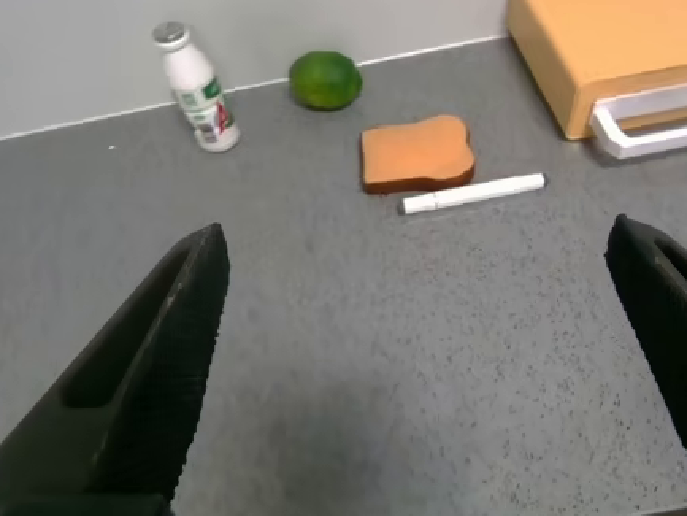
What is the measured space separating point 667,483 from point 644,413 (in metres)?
0.05

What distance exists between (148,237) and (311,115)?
0.772 feet

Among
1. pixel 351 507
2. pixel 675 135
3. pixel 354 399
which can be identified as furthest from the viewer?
pixel 675 135

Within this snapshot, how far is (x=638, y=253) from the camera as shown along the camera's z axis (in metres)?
0.10

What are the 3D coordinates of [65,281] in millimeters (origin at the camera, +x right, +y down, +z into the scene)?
(-283, 24, 542)

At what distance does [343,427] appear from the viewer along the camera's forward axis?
0.41 meters

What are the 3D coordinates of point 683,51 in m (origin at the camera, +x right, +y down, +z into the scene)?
(0.335, -0.204, 0.480)

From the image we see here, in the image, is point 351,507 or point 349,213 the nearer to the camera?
point 351,507

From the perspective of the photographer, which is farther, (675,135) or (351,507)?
(675,135)

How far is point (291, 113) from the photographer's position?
0.63 meters

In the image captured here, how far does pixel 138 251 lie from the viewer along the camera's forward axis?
54.8cm

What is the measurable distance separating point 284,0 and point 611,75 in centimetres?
36.5

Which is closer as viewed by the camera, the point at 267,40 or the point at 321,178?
the point at 321,178

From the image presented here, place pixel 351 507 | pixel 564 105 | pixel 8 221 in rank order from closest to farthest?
pixel 351 507, pixel 564 105, pixel 8 221

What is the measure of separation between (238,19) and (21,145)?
0.33 metres

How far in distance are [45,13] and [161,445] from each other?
0.65 metres

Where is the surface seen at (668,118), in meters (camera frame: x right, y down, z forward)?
(0.345, -0.148, 0.517)

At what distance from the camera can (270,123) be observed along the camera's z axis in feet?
2.06

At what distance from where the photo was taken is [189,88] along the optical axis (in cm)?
53.8

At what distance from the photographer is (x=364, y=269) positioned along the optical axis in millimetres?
490

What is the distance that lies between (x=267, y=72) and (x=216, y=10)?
94 millimetres

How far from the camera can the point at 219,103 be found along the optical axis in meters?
0.57

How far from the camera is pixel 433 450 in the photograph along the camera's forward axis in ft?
1.27
